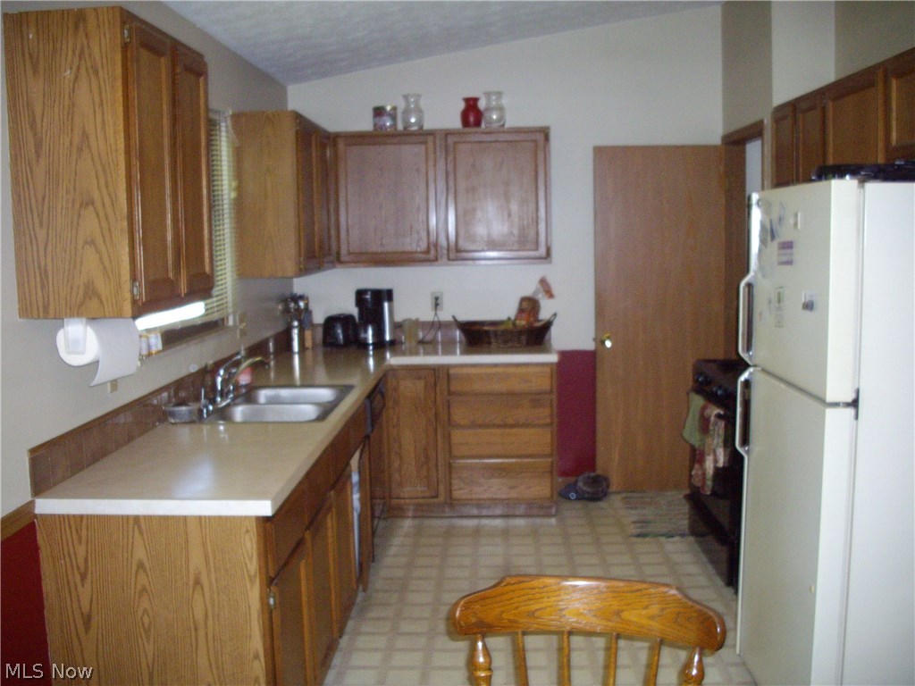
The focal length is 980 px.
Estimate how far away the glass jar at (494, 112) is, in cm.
553.4
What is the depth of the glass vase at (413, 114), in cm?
558.9
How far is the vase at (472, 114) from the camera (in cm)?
554.1
